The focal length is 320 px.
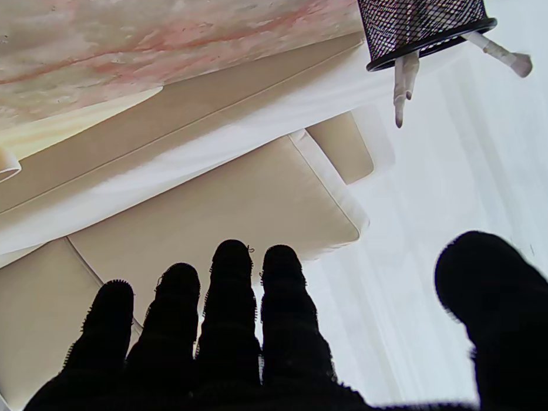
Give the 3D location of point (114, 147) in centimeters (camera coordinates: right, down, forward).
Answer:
(-24.6, -9.0, 46.4)

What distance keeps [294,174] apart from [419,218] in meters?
0.249

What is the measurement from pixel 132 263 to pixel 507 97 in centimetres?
76.7

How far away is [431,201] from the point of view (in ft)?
2.089

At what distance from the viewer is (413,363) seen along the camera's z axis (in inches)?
24.43

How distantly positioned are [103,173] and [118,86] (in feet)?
0.426

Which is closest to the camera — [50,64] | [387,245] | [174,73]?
[50,64]

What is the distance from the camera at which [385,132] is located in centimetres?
61.5

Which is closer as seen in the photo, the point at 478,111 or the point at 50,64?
the point at 50,64

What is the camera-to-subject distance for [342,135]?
591mm

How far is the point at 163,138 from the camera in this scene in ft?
1.594

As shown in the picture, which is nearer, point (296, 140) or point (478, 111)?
point (296, 140)

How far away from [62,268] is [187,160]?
0.253m

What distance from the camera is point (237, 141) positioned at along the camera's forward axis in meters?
0.526

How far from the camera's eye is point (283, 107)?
1.817 feet

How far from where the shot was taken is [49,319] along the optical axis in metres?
0.435

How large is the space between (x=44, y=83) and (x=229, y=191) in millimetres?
298

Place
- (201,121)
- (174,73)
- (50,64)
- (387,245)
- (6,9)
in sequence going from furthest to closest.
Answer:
1. (387,245)
2. (201,121)
3. (174,73)
4. (50,64)
5. (6,9)

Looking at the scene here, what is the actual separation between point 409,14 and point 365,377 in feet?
1.821

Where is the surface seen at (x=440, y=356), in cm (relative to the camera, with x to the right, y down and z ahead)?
(30.3, 27.9, 64.6)

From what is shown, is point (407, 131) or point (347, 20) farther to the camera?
point (407, 131)

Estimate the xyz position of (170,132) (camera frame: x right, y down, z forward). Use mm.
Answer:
(-165, -117, 492)

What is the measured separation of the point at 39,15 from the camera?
0.194 meters
